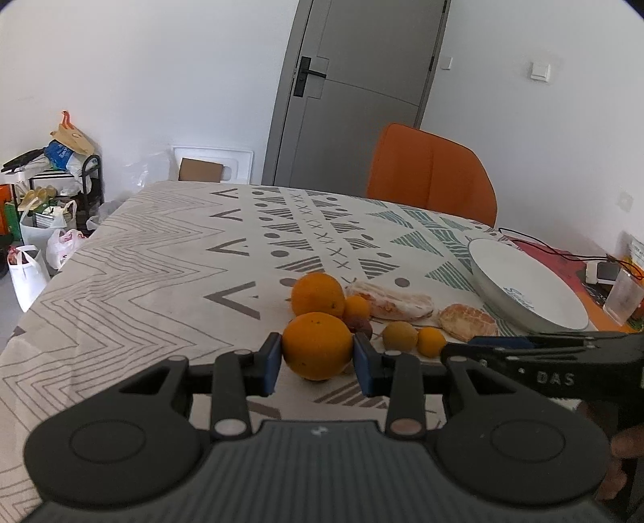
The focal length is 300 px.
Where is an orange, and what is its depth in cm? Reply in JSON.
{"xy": [318, 291], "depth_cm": 21.5}
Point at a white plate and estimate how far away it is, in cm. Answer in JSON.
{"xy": [510, 280], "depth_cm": 37.5}
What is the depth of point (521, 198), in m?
0.976
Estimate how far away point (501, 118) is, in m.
1.028
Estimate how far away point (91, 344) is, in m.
0.157
